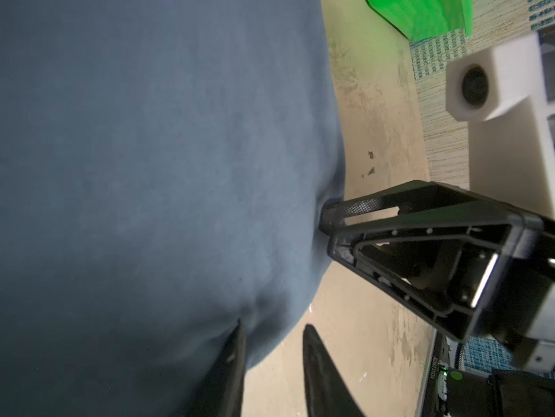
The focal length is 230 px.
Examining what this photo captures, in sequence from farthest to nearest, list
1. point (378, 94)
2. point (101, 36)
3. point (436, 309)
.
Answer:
point (378, 94) > point (436, 309) > point (101, 36)

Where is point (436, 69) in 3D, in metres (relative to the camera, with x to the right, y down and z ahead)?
(0.361, -0.295, 0.529)

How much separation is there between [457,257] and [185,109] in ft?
0.455

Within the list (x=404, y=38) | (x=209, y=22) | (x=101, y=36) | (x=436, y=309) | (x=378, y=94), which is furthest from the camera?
(x=404, y=38)

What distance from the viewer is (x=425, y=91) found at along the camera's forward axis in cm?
55.1

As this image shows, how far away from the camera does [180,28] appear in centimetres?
7.1

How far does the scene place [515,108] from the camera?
0.378 ft

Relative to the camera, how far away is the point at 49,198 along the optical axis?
0.175 ft

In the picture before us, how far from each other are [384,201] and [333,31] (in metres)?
0.169

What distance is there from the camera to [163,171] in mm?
68

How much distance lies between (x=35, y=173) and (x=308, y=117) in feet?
0.354

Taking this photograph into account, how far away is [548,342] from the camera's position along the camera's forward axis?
0.346 feet

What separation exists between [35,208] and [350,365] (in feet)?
0.700

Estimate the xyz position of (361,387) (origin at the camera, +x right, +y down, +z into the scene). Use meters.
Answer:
(0.071, 0.141, 0.202)

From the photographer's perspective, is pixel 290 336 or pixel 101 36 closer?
pixel 101 36

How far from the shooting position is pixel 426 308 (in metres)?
0.126

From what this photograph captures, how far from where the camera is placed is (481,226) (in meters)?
0.110

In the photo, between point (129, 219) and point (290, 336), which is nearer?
point (129, 219)

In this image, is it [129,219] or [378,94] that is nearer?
[129,219]

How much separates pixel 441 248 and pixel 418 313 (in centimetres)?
3.4

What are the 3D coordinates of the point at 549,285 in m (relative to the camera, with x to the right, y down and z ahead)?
(0.114, 0.030, 0.101)

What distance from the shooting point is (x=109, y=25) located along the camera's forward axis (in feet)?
0.195

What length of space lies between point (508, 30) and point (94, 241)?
0.704m
